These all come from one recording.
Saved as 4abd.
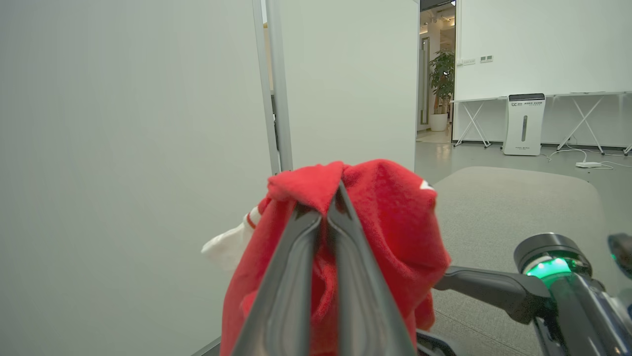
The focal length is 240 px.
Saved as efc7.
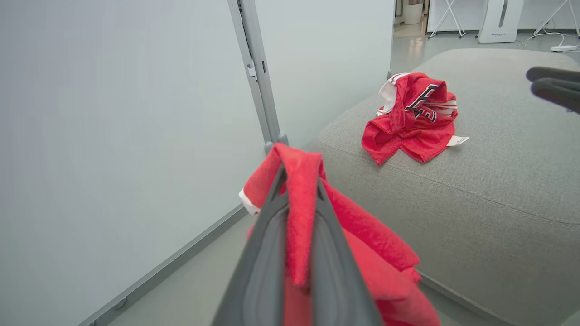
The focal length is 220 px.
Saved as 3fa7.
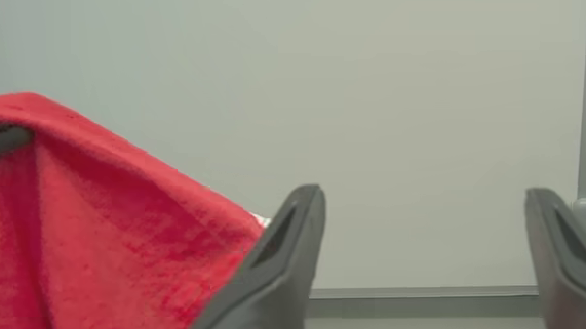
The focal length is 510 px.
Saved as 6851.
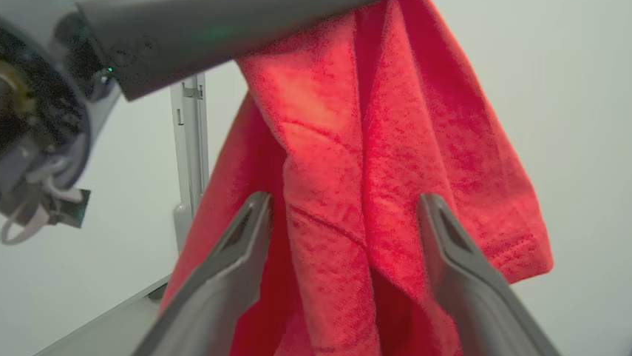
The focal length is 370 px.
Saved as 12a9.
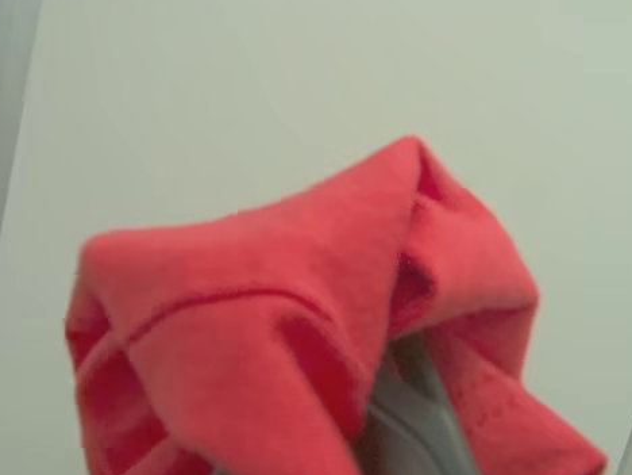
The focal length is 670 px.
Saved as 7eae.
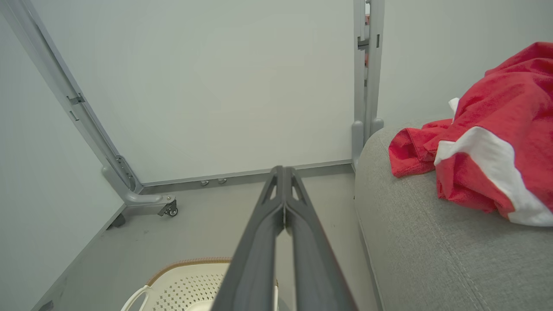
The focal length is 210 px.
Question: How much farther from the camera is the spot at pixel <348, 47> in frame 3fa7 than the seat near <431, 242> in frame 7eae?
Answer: 42.3 centimeters.

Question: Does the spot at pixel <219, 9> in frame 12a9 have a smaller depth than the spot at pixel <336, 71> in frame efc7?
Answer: Yes.

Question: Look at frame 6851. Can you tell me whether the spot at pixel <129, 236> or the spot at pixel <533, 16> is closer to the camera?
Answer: The spot at pixel <533, 16>.

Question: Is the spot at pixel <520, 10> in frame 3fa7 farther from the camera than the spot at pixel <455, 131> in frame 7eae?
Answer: Yes.

